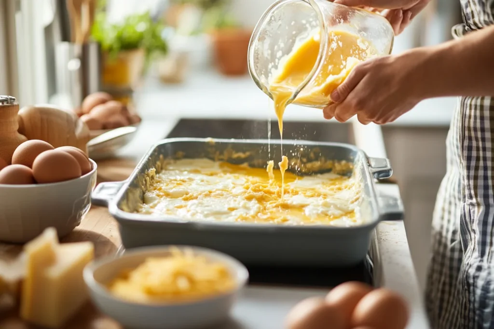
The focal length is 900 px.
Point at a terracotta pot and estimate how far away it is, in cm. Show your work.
Position in the image: (231, 50)
Endpoints: (230, 29), (232, 75)
Span in the image = sqrt((232 - 230)^2 + (75 - 29)^2) = 46 px
Physical span ≈ 11.9 cm
Distance = focal length * physical span / span in the image = 900 * 11.9 / 46 = 232.8 cm
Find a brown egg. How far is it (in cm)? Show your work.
Position in the image: (55, 166)
Endpoints: (33, 167), (80, 166)
Span in the image = sqrt((80 - 33)^2 + (167 - 166)^2) = 47 px
Physical span ≈ 5.9 cm
Distance = focal length * physical span / span in the image = 900 * 5.9 / 47 = 113.0 cm
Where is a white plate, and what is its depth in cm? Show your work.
Position in the image: (110, 141)
Endpoints: (88, 152), (138, 125)
Span in the image = sqrt((138 - 88)^2 + (152 - 125)^2) = 57 px
Physical span ≈ 9.3 cm
Distance = focal length * physical span / span in the image = 900 * 9.3 / 57 = 146.8 cm
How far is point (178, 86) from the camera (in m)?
2.301
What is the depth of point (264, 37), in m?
1.292
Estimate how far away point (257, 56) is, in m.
1.282
